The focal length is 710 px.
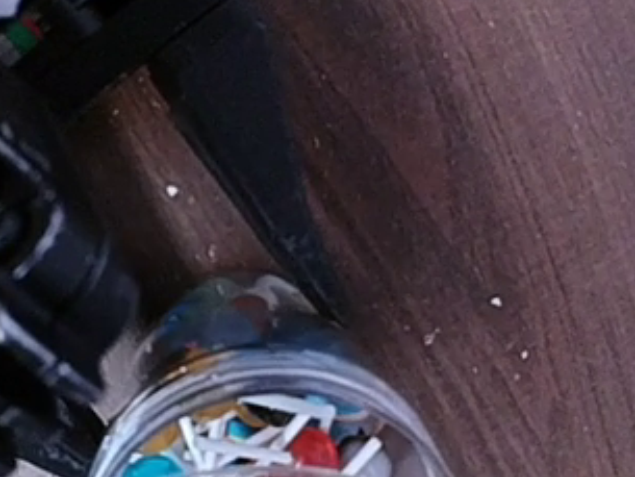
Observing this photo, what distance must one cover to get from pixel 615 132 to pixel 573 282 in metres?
0.054

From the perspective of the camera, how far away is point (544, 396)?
23.3cm

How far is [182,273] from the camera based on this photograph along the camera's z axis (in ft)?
0.689

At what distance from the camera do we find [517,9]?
0.220 metres

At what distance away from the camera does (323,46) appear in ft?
0.694

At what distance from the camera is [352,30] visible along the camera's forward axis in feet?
0.697

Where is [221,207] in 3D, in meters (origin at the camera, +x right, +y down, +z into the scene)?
(-0.028, -0.009, 0.210)

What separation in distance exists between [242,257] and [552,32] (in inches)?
5.00

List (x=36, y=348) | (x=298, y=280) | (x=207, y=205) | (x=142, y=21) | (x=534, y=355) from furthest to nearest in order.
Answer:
1. (x=534, y=355)
2. (x=207, y=205)
3. (x=298, y=280)
4. (x=142, y=21)
5. (x=36, y=348)

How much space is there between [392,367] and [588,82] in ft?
0.384

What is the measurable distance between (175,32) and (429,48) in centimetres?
12.2

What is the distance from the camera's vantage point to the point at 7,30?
10.8cm

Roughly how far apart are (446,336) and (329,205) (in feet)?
0.187

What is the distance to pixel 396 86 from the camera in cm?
21.6

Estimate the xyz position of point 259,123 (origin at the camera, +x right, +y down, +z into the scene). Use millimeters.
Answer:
(-10, -21, 126)

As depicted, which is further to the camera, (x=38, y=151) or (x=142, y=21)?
(x=142, y=21)

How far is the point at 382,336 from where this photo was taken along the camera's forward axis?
222 mm

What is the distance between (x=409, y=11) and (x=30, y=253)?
0.189 meters

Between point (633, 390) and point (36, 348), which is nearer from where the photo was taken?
point (36, 348)

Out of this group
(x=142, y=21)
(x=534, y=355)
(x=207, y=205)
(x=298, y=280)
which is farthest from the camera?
(x=534, y=355)

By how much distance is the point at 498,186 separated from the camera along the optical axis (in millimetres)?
224

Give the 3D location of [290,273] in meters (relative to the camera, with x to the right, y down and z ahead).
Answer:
(-0.006, 0.007, 0.148)

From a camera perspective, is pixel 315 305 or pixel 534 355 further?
pixel 534 355
